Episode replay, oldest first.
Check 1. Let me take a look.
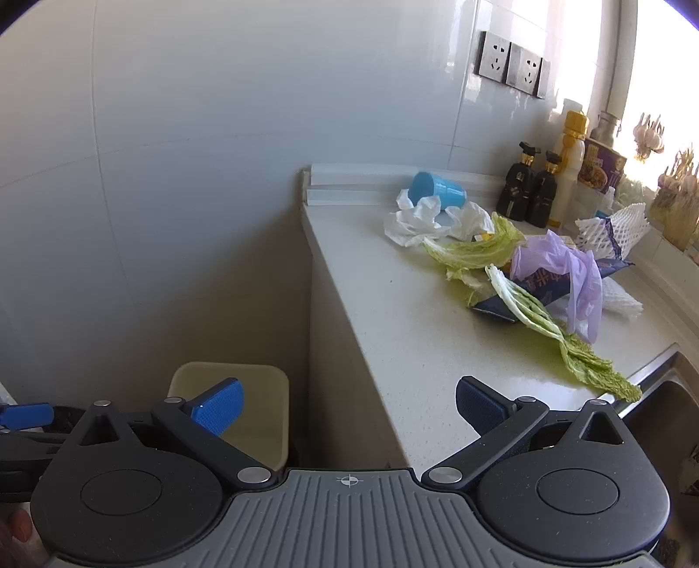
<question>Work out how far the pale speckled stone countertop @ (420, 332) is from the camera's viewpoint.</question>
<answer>approx. 28.0 centimeters</answer>
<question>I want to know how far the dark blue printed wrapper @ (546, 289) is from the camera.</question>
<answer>approx. 29.8 centimeters</answer>
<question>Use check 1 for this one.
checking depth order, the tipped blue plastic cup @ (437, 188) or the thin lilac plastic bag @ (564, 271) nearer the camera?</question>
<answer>the thin lilac plastic bag</answer>
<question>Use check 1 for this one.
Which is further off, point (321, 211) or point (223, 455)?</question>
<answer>point (321, 211)</answer>
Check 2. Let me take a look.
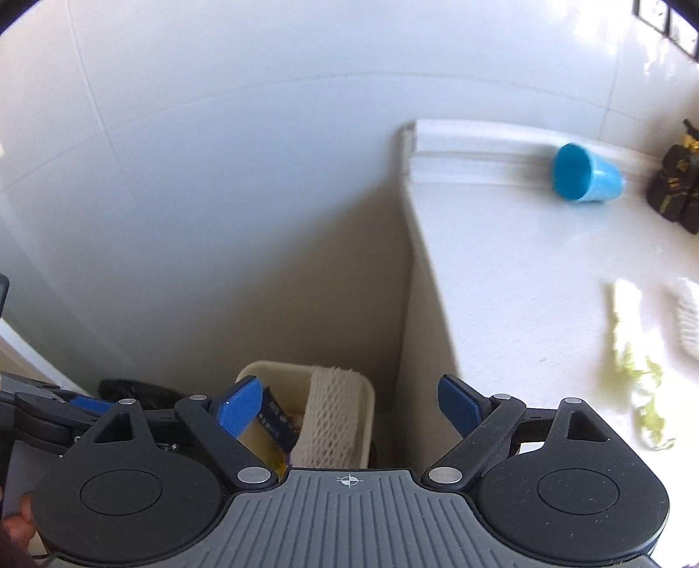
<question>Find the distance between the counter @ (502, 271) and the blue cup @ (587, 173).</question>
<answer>approx. 17.0 centimeters</answer>
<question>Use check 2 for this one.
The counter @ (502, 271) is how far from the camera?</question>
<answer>approx. 21.2 centimeters</answer>
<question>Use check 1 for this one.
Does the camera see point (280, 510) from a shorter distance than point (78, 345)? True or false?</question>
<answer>true</answer>
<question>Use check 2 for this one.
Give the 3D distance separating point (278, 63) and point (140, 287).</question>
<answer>approx. 38.1 centimeters</answer>
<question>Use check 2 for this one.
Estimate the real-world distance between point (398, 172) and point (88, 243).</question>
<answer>approx. 43.1 centimeters</answer>
